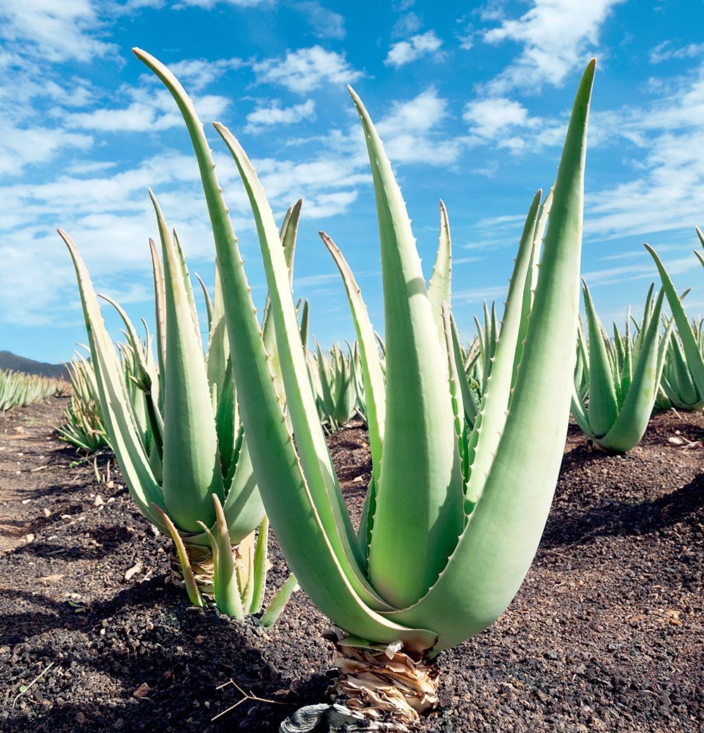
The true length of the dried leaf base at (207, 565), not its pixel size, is 13.6 cm.
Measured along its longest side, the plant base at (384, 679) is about 13.5 cm.
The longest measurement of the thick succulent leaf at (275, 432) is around 59.5 cm.
